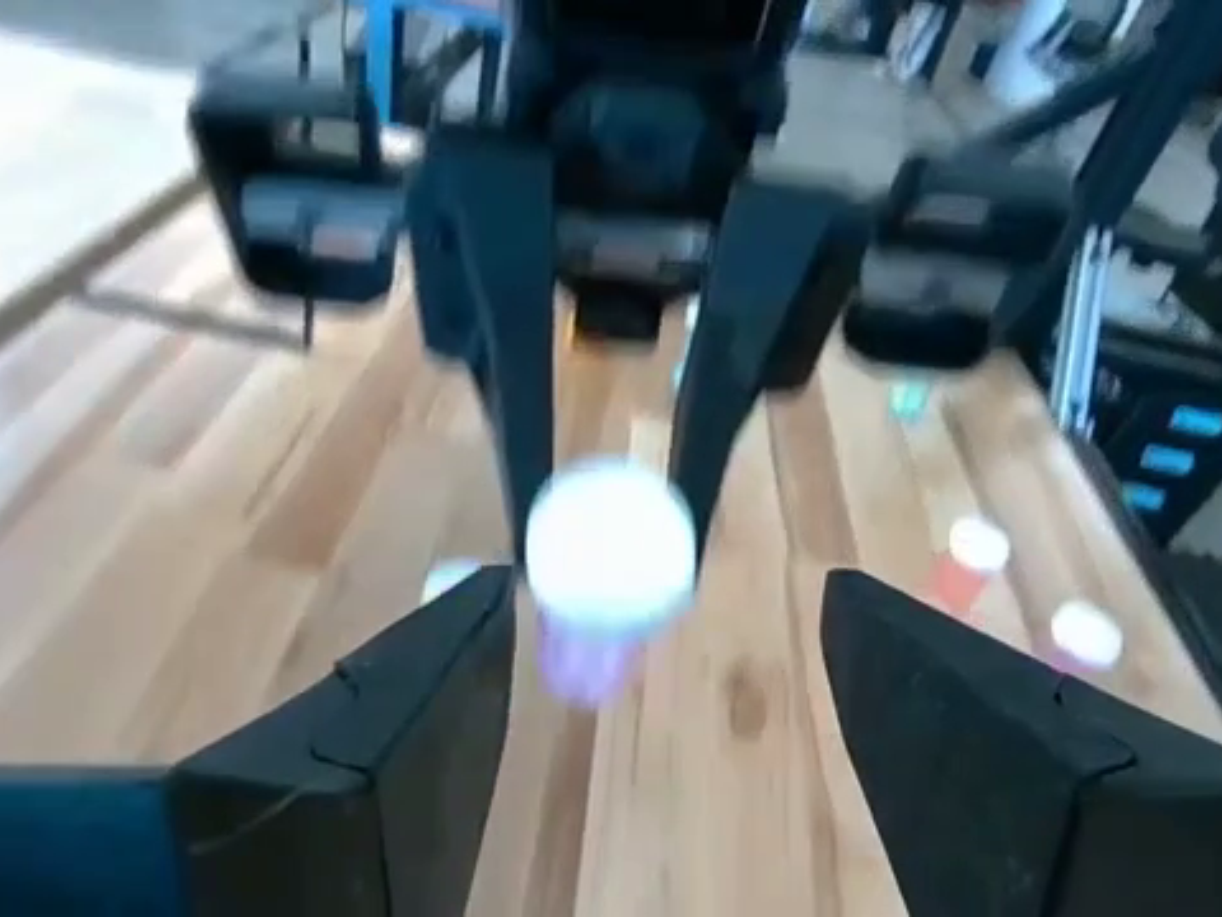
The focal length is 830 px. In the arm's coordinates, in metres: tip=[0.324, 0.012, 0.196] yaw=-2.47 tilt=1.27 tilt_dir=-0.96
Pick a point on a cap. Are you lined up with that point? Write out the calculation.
Cap: pixel (609, 541)
Spot straight below the gripper: below the picture
Offset right in the picture ~ -0.009 m
Offset up in the picture ~ 0.014 m
Picture right, in the arm's axes = (cos(yaw), sin(yaw)) = (cos(-2.47), sin(-2.47)) = (-0.783, -0.622)
Picture up, in the arm's axes = (-sin(yaw), cos(yaw)) = (0.622, -0.783)
Move = offset right * picture right + offset up * picture up = -0.009 * (-0.783, -0.622) + 0.014 * (0.622, -0.783) = (0.016, -0.005) m
Target = tip + move = (0.324, 0.012) + (0.016, -0.005) = (0.340, 0.007) m
Length of the move = sqrt(0.016**2 + (-0.005)**2) = 0.017 m
Lined up (within 0.02 m)? 0.017 < 0.02, so yes
